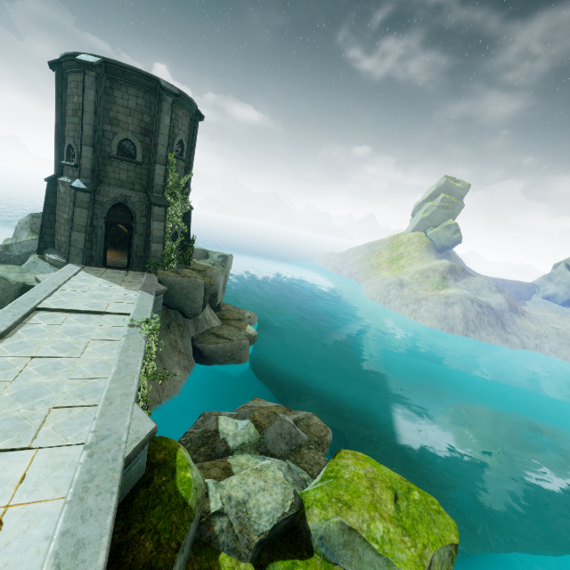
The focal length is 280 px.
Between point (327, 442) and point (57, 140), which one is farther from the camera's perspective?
point (57, 140)

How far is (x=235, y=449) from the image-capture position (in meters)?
9.61

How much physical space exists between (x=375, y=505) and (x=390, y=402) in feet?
79.6

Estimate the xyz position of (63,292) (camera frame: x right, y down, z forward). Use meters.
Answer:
(-8.66, 0.30, 11.16)

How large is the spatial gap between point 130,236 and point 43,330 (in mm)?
8393

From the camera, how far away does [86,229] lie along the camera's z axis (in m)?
14.4

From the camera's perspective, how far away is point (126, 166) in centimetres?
1468

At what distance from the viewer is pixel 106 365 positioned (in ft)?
24.6

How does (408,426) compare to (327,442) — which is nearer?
(327,442)

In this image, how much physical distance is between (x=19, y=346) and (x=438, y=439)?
3095 cm

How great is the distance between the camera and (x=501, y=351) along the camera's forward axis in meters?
34.2

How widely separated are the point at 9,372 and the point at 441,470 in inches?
1053

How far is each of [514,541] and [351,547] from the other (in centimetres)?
1638

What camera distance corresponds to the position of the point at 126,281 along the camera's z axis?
13922mm

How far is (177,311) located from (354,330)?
29.0 m

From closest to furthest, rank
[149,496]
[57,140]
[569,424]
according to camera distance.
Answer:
[149,496] → [57,140] → [569,424]

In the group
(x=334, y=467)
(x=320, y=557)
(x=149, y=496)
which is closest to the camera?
(x=149, y=496)

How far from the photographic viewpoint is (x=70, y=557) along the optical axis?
138 inches

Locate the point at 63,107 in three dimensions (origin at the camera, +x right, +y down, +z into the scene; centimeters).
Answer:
(-1150, -923, 1480)

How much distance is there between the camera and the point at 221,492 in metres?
6.79

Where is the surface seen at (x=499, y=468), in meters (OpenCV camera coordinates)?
(17.91, 15.30, 23.83)

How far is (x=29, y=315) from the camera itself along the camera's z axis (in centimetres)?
914

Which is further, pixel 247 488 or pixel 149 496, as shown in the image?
pixel 247 488
